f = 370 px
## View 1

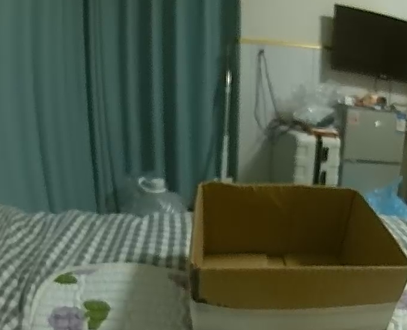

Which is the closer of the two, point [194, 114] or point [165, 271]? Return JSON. {"value": "point [165, 271]"}
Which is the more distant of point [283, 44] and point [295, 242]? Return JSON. {"value": "point [283, 44]"}
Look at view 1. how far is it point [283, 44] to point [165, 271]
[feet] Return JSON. {"value_ft": 6}
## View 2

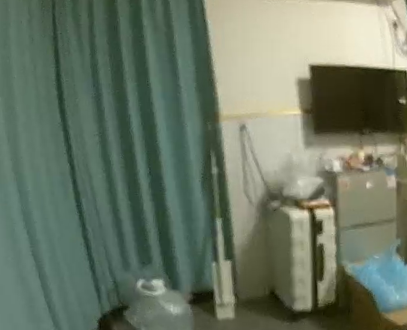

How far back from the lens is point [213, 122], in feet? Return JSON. {"value_ft": 7}
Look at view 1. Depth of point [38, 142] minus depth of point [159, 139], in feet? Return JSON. {"value_ft": -3}
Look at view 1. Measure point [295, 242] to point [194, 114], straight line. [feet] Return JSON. {"value_ft": 6}
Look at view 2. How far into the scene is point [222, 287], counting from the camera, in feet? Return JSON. {"value_ft": 7}
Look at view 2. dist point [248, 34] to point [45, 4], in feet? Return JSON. {"value_ft": 4}
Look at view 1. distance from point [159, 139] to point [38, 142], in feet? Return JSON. {"value_ft": 3}
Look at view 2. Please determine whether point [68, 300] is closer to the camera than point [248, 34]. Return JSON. {"value": true}
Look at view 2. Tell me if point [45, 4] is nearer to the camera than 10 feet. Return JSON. {"value": true}
